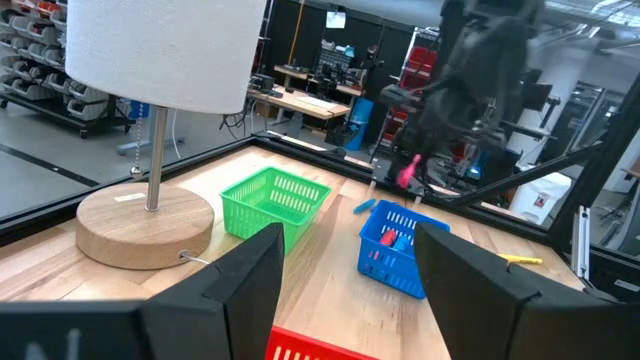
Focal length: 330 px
Query: side-to-side offset of the white lamp shade from fingertips
Answer in centimeters. Digits only. Count right as positive.
Result: -14.2
Query: Quick check: fingertips to the white lamp shade, along the approach axis, how far in centimeters? Digits only.
Result: 18.5
Query: Based on the wrist camera, what up or down move of the end effector aligns it with the white lamp shade in centimeters? Digits only. Positive means down.
Result: -6.7
